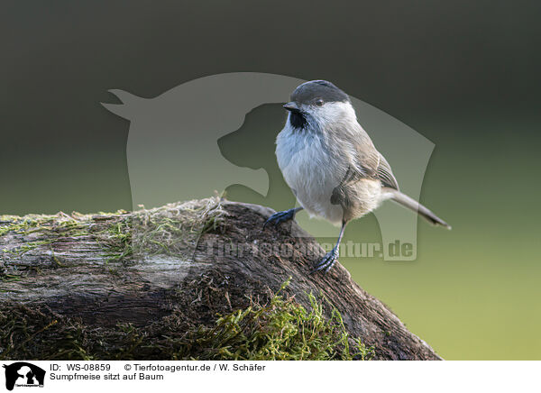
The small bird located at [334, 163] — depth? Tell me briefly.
The camera is separated from the small bird located at [334, 163] by 0.271 m.
